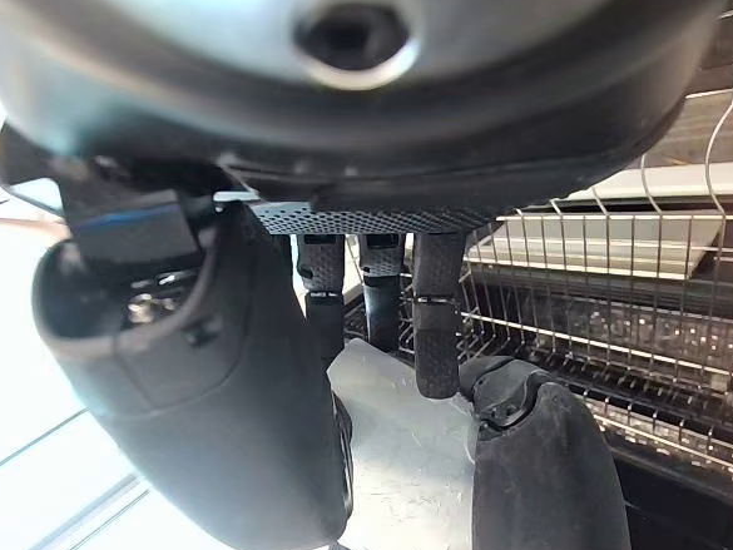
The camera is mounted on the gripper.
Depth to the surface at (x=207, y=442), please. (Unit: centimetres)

Somewhere near 6.4 cm.

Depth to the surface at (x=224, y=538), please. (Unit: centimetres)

Somewhere near 8.1 cm.

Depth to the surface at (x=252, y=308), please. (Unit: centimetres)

Somewhere near 6.2 cm.

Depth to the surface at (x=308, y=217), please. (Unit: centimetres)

Somewhere near 7.7 cm.

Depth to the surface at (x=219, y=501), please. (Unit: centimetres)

Somewhere near 7.5 cm.

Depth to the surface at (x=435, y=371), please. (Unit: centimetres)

Somewhere near 13.6 cm.

